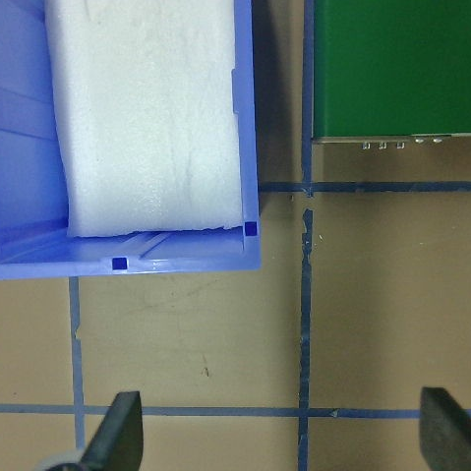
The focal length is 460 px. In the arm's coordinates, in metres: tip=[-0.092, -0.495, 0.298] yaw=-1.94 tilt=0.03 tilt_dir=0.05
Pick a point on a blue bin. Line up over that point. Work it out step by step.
Blue bin: at (21, 201)
Spot straight below the gripper: (260, 268)
Gap right in the image ≈ -0.189 m
Gap up in the image ≈ 0.073 m
Image right, in the arm's axes = (cos(yaw), sin(yaw)) = (cos(-1.94), sin(-1.94)) = (-0.361, -0.933)
Image up, in the arm's axes = (-sin(yaw), cos(yaw)) = (0.933, -0.361)
Move = gap right * image right + gap up * image up = -0.189 * (-0.361, -0.933) + 0.073 * (0.933, -0.361) = (0.136, 0.150) m
New position = tip + move = (-0.092, -0.495) + (0.136, 0.150) = (0.044, -0.345) m
Distance to move = sqrt(0.136^2 + 0.150^2) = 0.202 m
Lined up already (within 0.02 m)? 0.202 >= 0.02, so no
